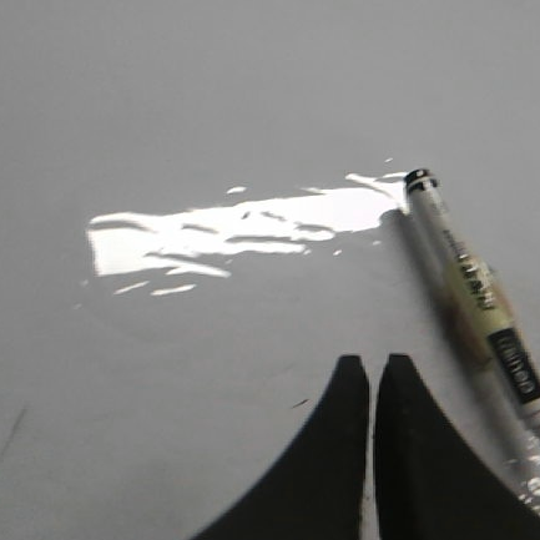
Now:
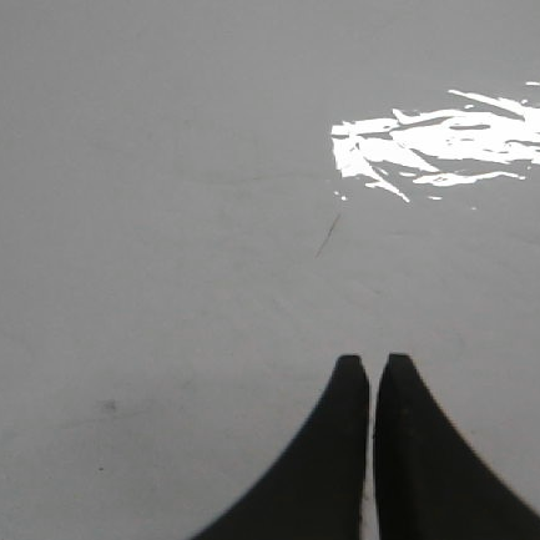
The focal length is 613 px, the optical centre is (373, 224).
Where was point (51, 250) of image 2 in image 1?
out of view
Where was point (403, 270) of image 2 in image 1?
[109, 460]
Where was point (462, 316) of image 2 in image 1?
[176, 499]
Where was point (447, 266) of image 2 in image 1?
[158, 446]
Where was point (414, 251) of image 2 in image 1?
[121, 436]
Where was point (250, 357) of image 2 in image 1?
out of view
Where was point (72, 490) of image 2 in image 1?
out of view
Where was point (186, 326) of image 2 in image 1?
out of view
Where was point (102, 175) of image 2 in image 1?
out of view
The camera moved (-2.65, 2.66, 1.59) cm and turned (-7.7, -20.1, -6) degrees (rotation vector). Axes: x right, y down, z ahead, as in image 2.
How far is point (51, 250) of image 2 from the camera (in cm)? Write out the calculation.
Match in image 1: out of view, so can't triangulate
Depth by eye ≈ 21.3 cm
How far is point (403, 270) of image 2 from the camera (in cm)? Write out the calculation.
Match in image 1: (109, 460)
Lens distortion: small
Corrected for the turn = (109, 460) rotated by (7.7, 20.1, 6) degrees = (328, 339)
Parallax in x = 328 − 403 = -75 px
Pixels from centre = 328 − 373 = -45 px
Depth = (focal length × move right − pixels from centre × move ahead) ÷ parallax = (613 × (-2.65) − (-45) × 1.59) ÷ (-75) = (-1624.45 − (-71.55)) ÷ (-75) = -1552.9 ÷ (-75) = 20.7 cm
